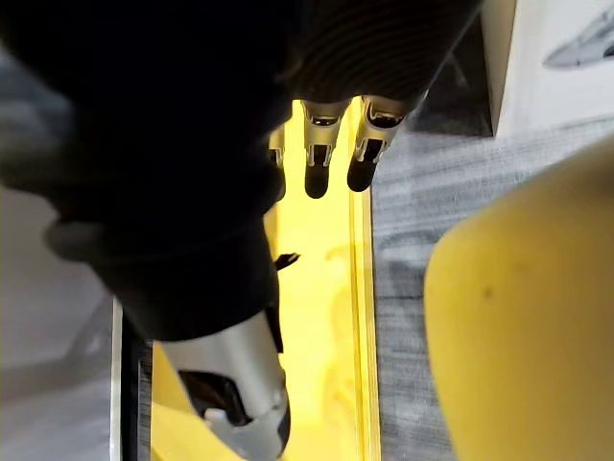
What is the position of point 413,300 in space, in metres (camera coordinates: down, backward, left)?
(0.110, -0.558, -0.221)

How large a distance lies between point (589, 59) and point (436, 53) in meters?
0.419

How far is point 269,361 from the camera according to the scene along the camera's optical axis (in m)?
0.073

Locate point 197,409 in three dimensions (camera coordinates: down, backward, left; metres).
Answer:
(0.041, -0.072, 0.025)

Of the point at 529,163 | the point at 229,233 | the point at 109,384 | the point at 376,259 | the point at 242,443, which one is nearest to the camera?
the point at 229,233

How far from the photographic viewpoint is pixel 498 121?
17.83 inches

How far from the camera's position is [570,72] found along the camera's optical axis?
337mm

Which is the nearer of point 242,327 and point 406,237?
point 242,327

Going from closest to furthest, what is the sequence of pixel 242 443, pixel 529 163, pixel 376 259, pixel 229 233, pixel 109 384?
1. pixel 229 233
2. pixel 242 443
3. pixel 529 163
4. pixel 376 259
5. pixel 109 384

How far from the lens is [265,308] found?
0.227 ft

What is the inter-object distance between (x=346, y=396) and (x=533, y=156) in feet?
1.560

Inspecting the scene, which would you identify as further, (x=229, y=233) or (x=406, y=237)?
(x=406, y=237)

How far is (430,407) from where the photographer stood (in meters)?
0.530

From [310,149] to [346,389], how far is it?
365mm

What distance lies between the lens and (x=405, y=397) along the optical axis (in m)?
0.554

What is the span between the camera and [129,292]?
0.186ft

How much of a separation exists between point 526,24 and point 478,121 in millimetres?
260

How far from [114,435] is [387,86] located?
1046 millimetres

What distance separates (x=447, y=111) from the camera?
544mm

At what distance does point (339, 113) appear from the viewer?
0.115m

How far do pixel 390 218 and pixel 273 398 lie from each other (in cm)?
55.6

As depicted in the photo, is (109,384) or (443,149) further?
(109,384)

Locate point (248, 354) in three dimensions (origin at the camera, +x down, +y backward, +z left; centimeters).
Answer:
(2.6, -6.8, 1.2)
